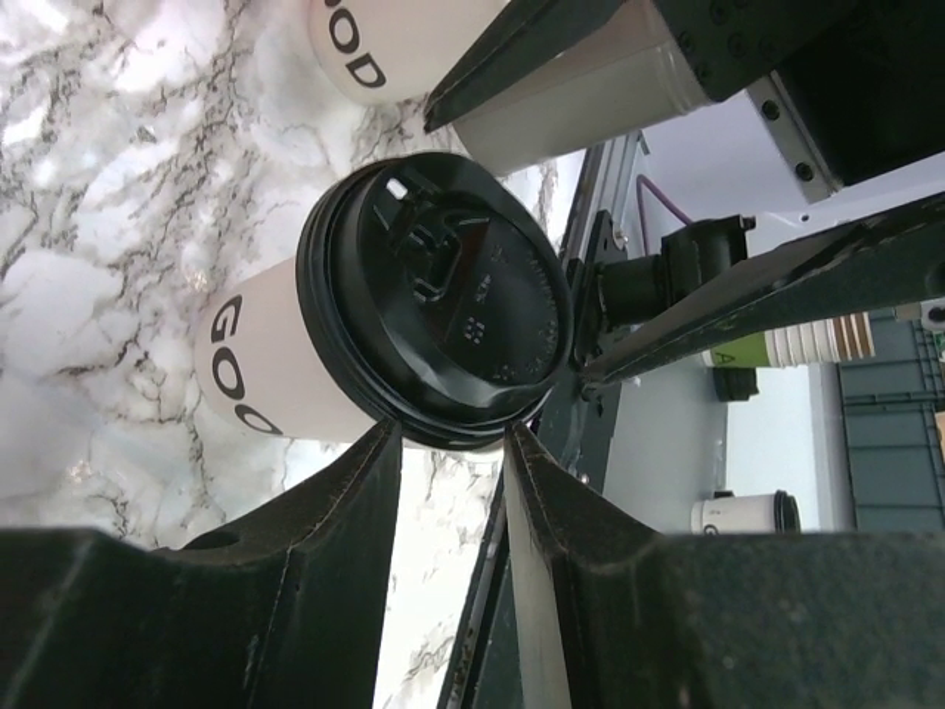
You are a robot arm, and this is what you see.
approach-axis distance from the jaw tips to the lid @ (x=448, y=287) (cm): 3.7
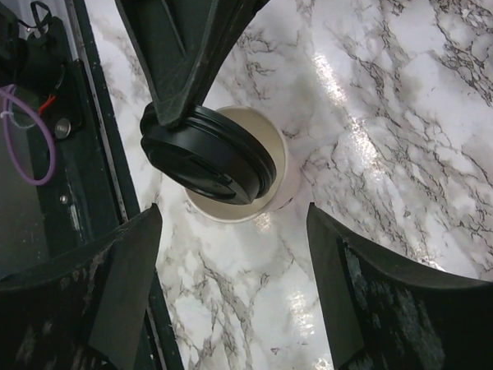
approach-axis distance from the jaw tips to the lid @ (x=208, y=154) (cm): 3.0
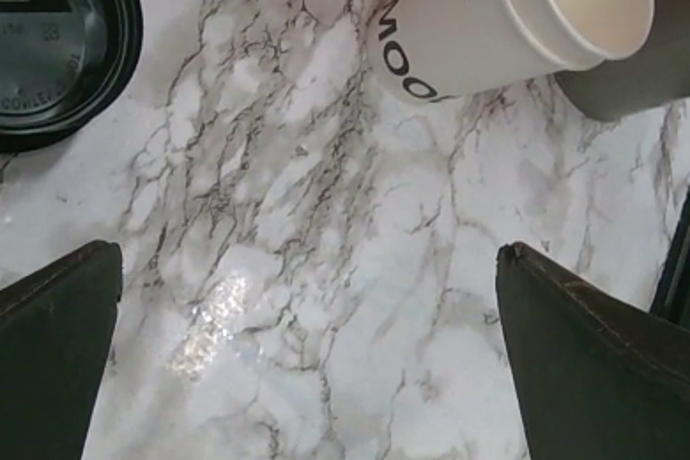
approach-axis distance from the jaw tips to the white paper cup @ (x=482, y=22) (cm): 16.7
